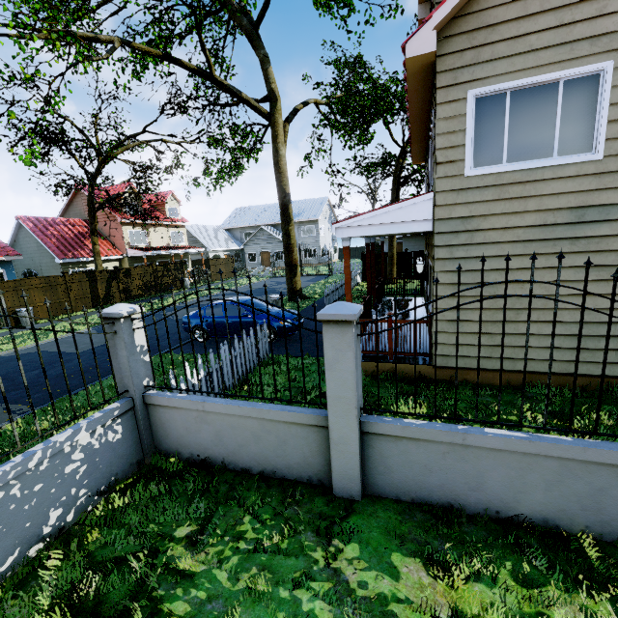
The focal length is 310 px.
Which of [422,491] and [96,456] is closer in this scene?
[422,491]

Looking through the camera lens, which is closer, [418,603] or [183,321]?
[418,603]

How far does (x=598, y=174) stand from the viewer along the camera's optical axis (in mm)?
5055

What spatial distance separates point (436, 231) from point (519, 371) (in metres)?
3.20

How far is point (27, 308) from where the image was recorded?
11.2ft

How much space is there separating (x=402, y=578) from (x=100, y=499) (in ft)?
12.8

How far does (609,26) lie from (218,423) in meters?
8.23

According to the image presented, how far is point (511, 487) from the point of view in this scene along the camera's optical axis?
322cm

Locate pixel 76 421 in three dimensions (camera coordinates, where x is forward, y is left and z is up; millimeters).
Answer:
(6219, 4674, -2264)

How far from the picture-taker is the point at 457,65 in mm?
5332

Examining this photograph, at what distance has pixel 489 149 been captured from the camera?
18.0 feet

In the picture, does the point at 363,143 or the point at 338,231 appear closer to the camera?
the point at 338,231

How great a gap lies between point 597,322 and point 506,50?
487cm

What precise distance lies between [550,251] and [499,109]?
262 cm

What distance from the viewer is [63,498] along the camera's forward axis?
3729mm

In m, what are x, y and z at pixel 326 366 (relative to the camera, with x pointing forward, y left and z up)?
(3.47, -0.20, -0.65)

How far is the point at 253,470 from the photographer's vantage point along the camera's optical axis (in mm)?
4324

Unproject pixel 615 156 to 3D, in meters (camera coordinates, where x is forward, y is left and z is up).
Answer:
(4.94, -4.90, 2.43)

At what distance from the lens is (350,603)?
2623 mm

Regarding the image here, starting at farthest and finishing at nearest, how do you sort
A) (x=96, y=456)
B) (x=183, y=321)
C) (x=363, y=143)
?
(x=363, y=143) → (x=183, y=321) → (x=96, y=456)

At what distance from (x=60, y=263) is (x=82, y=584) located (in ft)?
86.6

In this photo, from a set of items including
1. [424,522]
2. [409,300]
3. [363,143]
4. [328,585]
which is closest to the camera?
[328,585]

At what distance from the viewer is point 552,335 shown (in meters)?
2.85
